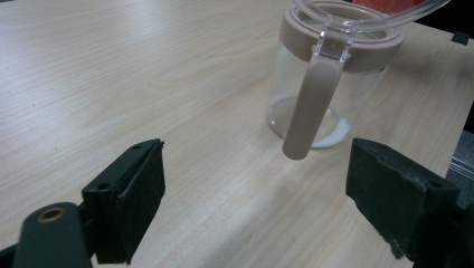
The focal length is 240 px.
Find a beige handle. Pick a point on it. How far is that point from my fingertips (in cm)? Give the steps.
Where the fingertips would meet: at (257, 150), depth ≈ 11.4 cm
Beige handle: at (324, 68), depth ≈ 12.7 cm
Forward = object depth - fingertip depth = 12.7 - 11.4 = 1.3 cm
Right of the fingertips ≈ 3.6 cm
Down from the fingertips ≈ -4.2 cm
Total distance = √(forward² + right² + down²) = √(1.3² + 3.6² + (-4.2)²) = 5.7 cm
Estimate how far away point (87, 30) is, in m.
0.32
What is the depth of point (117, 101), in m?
0.23
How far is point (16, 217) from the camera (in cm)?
14.7
